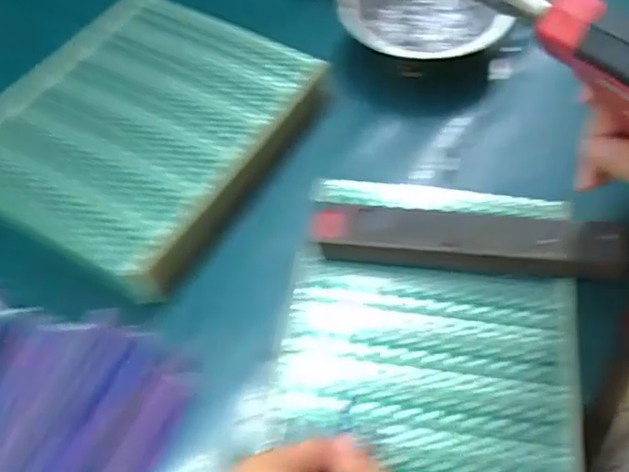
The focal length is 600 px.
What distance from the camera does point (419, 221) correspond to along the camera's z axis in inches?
14.56

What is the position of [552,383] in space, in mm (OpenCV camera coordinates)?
(133, 82, 327)

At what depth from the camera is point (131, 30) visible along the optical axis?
452 millimetres

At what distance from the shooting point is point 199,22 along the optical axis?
1.490 ft

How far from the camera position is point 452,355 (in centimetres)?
34.2

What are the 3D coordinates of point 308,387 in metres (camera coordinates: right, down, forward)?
(-0.001, 0.082, 0.340)

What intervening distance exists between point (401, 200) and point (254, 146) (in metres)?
0.104

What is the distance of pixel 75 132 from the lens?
41.1 centimetres

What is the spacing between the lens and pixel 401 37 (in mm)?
467

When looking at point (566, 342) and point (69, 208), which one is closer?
point (566, 342)

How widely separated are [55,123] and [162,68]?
7.7cm

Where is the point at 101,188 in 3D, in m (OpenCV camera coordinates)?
(-0.125, -0.030, 0.385)

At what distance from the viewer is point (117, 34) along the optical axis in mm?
450

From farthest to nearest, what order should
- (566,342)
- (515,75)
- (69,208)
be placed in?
(515,75) > (69,208) > (566,342)

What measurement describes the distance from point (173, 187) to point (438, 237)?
0.537 ft

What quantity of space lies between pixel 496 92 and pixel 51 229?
0.309m

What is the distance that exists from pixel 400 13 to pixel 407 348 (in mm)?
274

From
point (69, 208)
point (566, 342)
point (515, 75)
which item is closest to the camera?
point (566, 342)

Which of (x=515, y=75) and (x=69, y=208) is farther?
(x=515, y=75)

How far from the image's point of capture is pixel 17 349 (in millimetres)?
352

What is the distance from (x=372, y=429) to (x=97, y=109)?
269 mm

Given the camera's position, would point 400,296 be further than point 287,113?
No

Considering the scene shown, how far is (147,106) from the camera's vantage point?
1.366 feet
